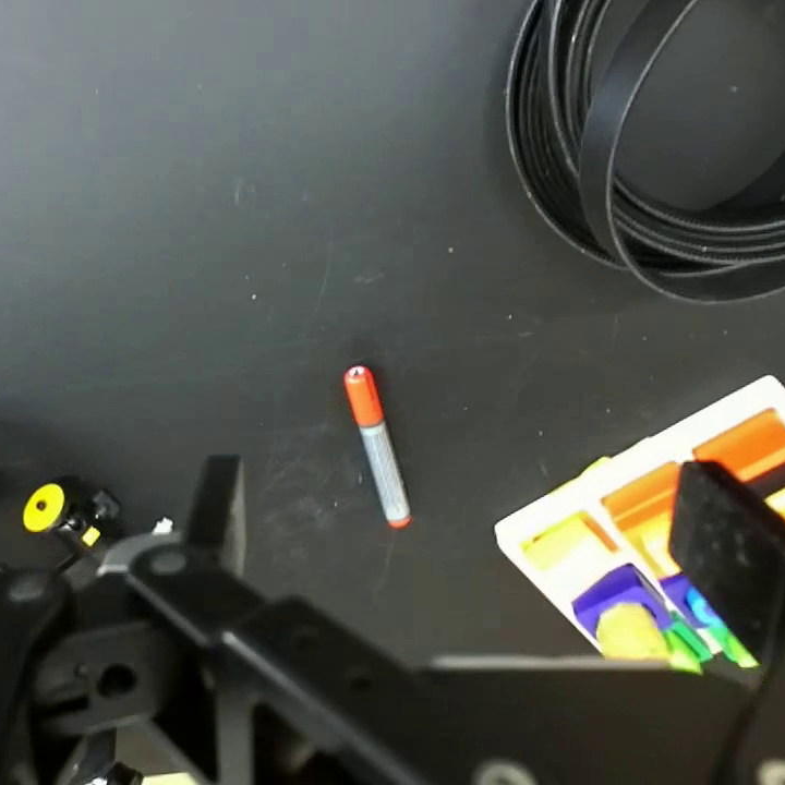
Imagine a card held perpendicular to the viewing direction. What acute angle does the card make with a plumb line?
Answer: roughly 57°
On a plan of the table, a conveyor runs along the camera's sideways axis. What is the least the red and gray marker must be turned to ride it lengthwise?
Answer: roughly 77°
